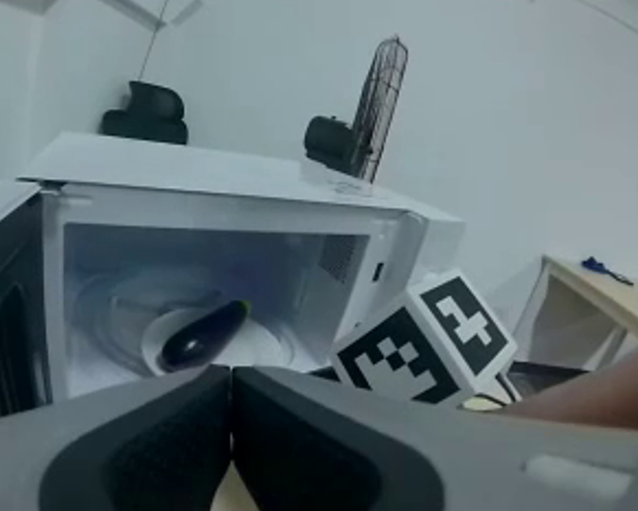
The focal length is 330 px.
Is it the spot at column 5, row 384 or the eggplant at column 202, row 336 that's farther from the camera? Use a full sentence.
Seen from the camera, of the spot at column 5, row 384 and the eggplant at column 202, row 336 the further one is the eggplant at column 202, row 336.
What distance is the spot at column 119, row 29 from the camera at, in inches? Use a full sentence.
From the lens, the spot at column 119, row 29 is about 39.0 inches away.
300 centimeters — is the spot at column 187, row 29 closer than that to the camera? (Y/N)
Y
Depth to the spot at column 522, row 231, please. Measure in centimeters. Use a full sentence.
Measured from the camera, the spot at column 522, row 231 is 177.9 centimeters away.
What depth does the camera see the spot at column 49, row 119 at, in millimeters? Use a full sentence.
The camera sees the spot at column 49, row 119 at a depth of 820 millimeters.
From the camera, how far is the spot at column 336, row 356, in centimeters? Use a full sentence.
From where the picture was taken, the spot at column 336, row 356 is about 21.4 centimeters away.
